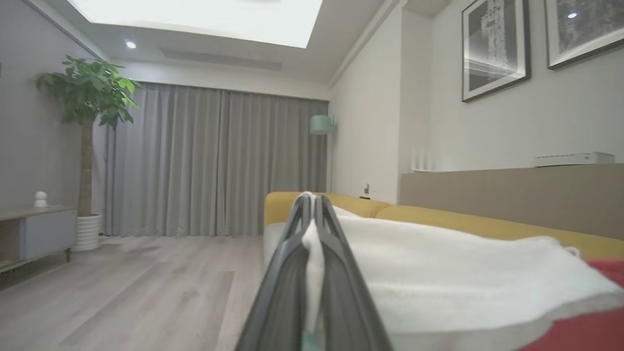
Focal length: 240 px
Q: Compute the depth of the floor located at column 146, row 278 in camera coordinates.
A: 6.0ft
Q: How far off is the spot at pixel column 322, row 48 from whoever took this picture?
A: 9.0ft
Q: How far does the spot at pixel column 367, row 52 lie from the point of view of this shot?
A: 7.8ft
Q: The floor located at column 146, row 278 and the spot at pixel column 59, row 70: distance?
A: 7.3ft
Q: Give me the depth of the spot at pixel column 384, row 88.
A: 6.6ft
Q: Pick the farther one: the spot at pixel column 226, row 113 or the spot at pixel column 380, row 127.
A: The spot at pixel column 226, row 113
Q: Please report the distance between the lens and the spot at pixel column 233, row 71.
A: 10.8ft
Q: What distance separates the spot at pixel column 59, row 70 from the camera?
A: 7.2ft
